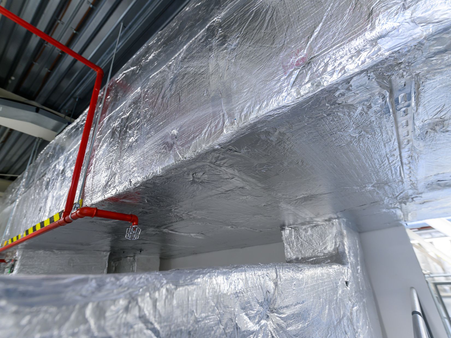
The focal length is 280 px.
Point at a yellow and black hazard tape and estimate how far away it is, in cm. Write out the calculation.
Pixel: (34, 228)
Opposite edges: (2, 245), (62, 213)
Apparent size = sqrt((62 - 2)^2 + (245 - 213)^2) = 68 px
Actual size ≈ 65.0 cm
Distance = focal length * actual size / apparent size = 280 * 65.0 / 68 = 267.6 cm
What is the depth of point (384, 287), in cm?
287.3
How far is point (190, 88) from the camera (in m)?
1.758
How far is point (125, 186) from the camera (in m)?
1.996
